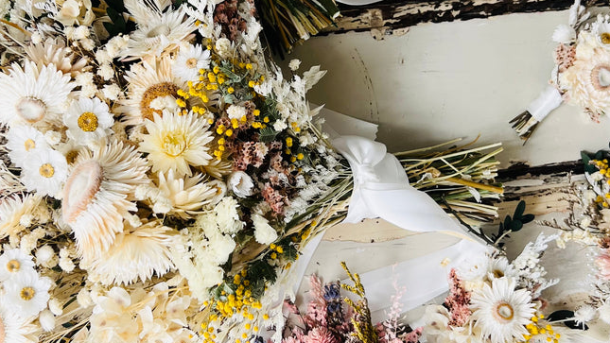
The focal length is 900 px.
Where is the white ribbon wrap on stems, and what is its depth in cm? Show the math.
Position in the image: (383, 181)
Edge pixels: (322, 112), (479, 241)
Size in the image = sqrt((479 - 322)^2 + (241 - 112)^2) = 203 px
Real size: about 11.2 cm
Depth = focal length * real size / size in the image = 900 * 11.2 / 203 = 49.7 cm
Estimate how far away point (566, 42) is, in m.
0.534
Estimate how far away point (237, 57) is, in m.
0.471
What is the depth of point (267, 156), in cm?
48.1
